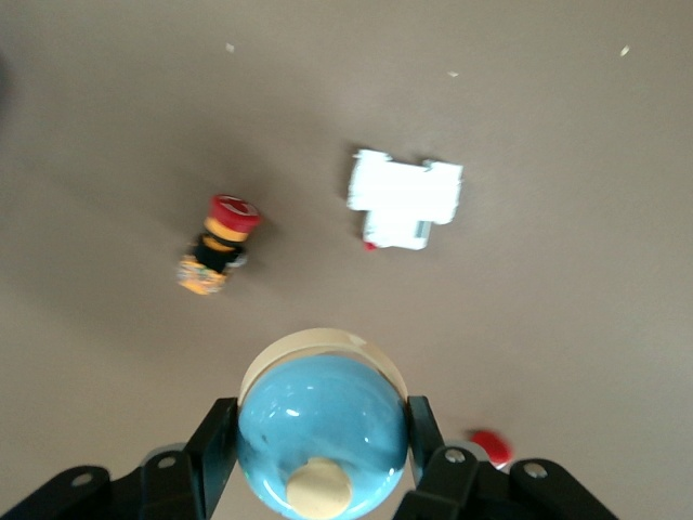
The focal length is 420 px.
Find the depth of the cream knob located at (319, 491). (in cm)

12

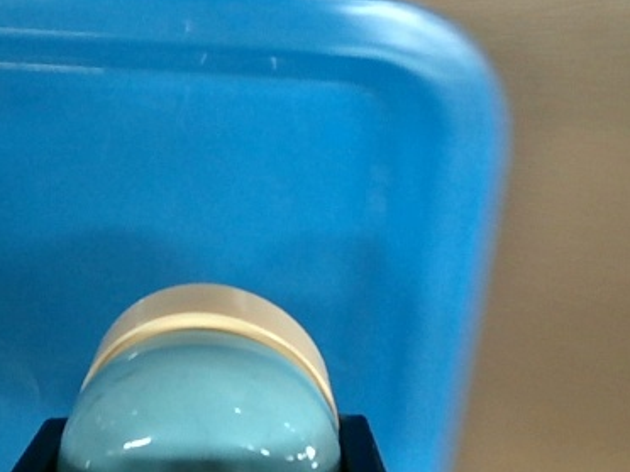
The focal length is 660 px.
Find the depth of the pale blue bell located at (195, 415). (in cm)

12

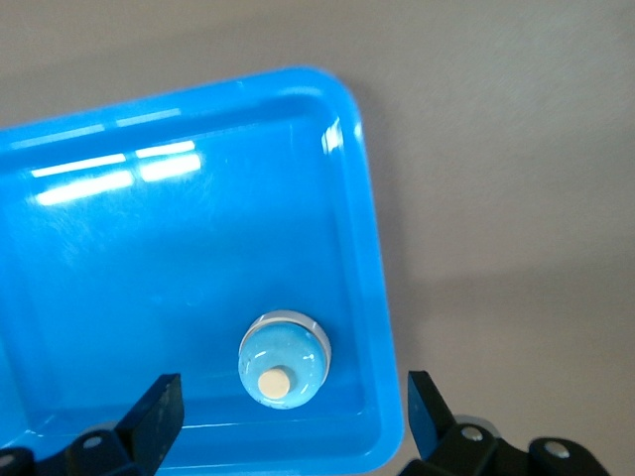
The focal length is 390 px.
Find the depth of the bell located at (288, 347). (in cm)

24

